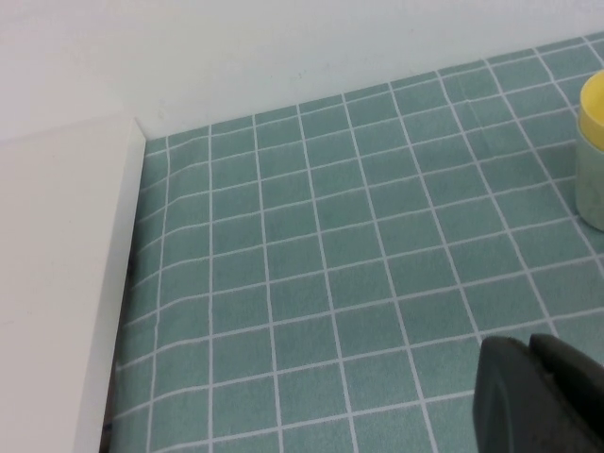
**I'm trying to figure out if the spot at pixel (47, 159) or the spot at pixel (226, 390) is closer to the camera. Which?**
the spot at pixel (226, 390)

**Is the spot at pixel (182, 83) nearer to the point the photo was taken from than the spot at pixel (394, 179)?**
no

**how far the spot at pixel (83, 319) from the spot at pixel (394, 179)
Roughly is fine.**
29 centimeters

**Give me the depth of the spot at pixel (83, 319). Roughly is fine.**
46 centimeters

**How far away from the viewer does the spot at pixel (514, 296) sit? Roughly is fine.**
43 centimeters

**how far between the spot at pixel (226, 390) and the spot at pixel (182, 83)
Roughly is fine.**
34 centimeters

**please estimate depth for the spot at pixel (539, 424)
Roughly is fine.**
8 centimeters

